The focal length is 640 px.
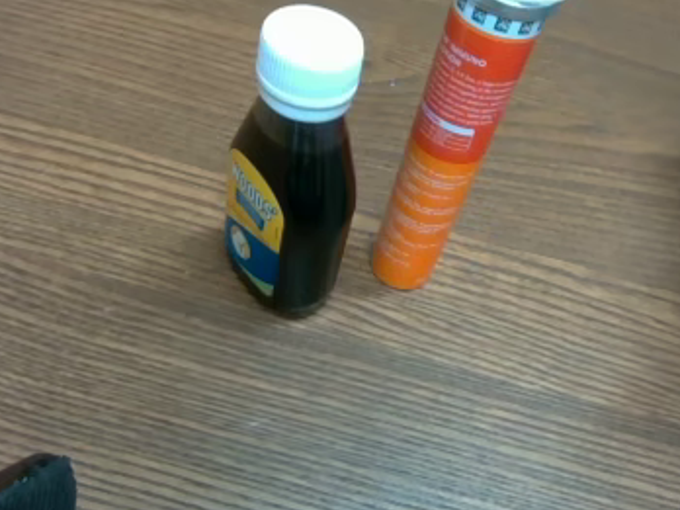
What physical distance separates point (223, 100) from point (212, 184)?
0.199 ft

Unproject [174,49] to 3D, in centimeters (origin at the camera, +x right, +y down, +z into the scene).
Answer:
(-8.9, -11.1, 35.1)

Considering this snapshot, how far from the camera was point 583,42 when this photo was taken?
0.436 m

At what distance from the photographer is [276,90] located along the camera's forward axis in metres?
0.181

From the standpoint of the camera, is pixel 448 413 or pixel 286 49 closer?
pixel 286 49

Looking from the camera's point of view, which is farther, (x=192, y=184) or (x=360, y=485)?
(x=192, y=184)

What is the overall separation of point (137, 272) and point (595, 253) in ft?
0.691

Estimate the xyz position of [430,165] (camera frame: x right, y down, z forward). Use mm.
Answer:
(31, -31, 217)

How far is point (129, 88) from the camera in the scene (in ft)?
1.064

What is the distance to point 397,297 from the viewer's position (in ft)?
0.878

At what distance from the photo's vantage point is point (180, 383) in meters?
0.228

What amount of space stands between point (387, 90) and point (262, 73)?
0.189m

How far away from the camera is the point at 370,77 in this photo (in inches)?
14.39

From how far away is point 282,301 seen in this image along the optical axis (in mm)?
245

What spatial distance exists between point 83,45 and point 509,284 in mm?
249

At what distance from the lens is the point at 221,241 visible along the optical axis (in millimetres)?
272

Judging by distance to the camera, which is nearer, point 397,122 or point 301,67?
point 301,67
